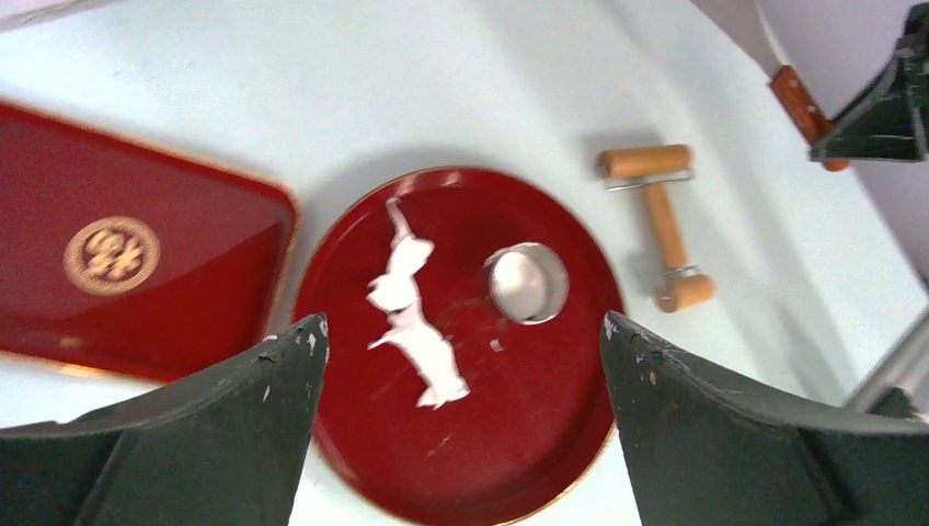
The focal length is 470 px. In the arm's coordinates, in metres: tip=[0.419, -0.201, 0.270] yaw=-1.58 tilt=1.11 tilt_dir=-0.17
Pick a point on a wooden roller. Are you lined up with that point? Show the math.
Wooden roller: pixel (633, 163)
Where the gripper would land if it went straight down: (372, 350)
Gap right in the image ≈ 0.252 m
Gap up in the image ≈ 0.186 m
Image right, in the arm's axes = (cos(yaw), sin(yaw)) = (cos(-1.58), sin(-1.58)) = (-0.009, -1.000)
Image up, in the arm's axes = (-sin(yaw), cos(yaw)) = (1.000, -0.009)
Move = gap right * image right + gap up * image up = 0.252 * (-0.009, -1.000) + 0.186 * (1.000, -0.009) = (0.184, -0.254) m
Goal = tip + move = (0.419, -0.201) + (0.184, -0.254) = (0.603, -0.455) m
Length of the move = sqrt(0.184^2 + (-0.254)^2) = 0.314 m
Lined up (within 0.02 m)? 0.314 >= 0.02, so no
